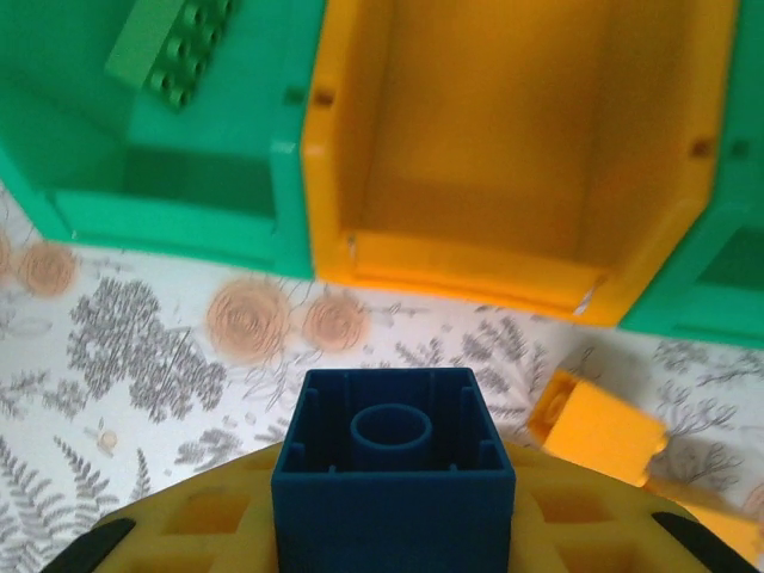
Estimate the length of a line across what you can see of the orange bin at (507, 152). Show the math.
Actual size ≈ 12.1 cm
Opposite edges: (308, 112), (713, 169)
Apparent size = sqrt((713 - 308)^2 + (169 - 112)^2) = 409 px
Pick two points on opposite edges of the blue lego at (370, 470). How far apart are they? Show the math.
Actual size ≈ 3.3 cm
Opposite edges: (275, 470), (513, 470)
Apparent size = 513 - 275 = 238 px
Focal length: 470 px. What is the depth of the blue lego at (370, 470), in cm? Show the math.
Distance from the camera = focal length * actual size / apparent size = 470 * 3.3 / 238 = 6.5 cm
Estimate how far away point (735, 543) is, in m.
0.18
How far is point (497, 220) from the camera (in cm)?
21.2
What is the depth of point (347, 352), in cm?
22.0
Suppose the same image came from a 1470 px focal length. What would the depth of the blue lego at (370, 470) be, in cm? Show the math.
Distance from the camera = focal length * actual size / apparent size = 1470 * 3.3 / 238 = 20.4 cm
